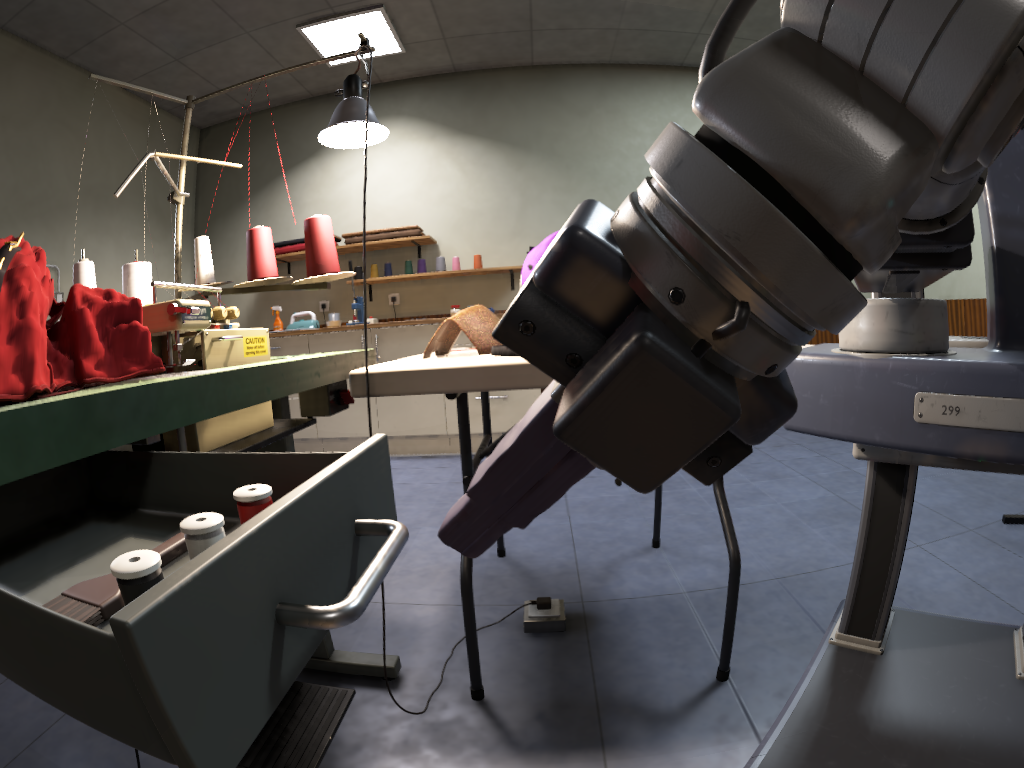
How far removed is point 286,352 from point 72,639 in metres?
3.304

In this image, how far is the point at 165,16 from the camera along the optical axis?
187.5cm

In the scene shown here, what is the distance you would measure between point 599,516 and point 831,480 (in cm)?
120.2

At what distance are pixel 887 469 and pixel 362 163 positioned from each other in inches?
152.65

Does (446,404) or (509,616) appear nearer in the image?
(509,616)

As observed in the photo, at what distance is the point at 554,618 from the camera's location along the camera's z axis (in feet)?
3.890

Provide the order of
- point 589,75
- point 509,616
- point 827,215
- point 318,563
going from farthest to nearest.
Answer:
point 589,75 > point 509,616 > point 318,563 > point 827,215

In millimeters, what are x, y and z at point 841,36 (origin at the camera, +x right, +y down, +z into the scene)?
(73, -77, 73)

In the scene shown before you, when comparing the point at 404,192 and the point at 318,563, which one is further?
the point at 404,192

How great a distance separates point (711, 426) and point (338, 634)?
1.370 meters

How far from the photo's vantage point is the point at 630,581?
1.416 m

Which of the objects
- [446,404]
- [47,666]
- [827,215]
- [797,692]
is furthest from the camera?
[446,404]

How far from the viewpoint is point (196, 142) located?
11.492 feet

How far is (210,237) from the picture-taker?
3.632 meters

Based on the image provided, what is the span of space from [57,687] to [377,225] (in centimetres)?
379.1

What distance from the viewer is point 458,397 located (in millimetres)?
1016

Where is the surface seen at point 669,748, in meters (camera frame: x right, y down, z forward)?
(0.298, 0.689, 0.726)

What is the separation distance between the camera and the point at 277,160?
3.531 m

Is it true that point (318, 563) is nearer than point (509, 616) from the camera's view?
Yes

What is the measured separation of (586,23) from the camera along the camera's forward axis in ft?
8.990

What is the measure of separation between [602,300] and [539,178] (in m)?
3.665

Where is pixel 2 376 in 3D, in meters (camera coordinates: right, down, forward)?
(-0.367, -0.005, 0.221)

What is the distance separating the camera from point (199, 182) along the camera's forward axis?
358.2 centimetres
